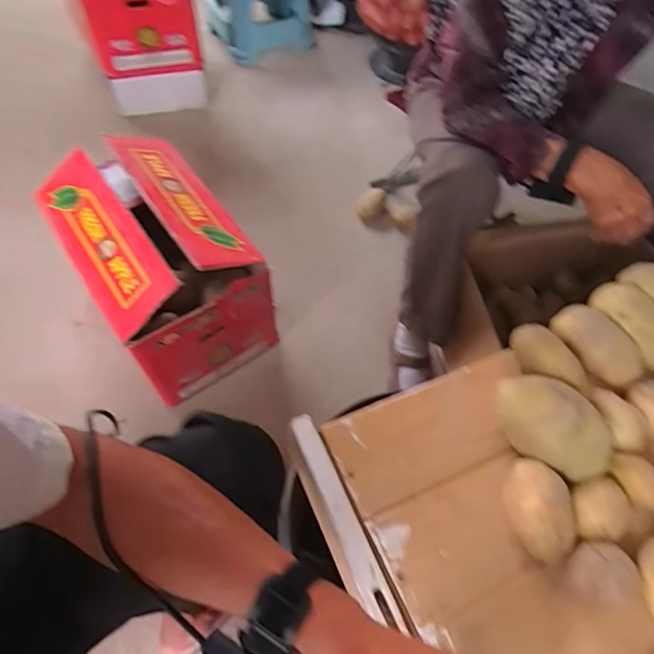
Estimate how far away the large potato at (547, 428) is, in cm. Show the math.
Endpoints: (496, 388), (613, 451)
True size ≈ 13.0 cm
Apparent size = √((613 - 496)² + (451 - 388)²) = 133 px
Focal length ≈ 490 px
Distance from the camera = focal length · true size / apparent size = 490 · 13.0 / 133 = 47.9 cm
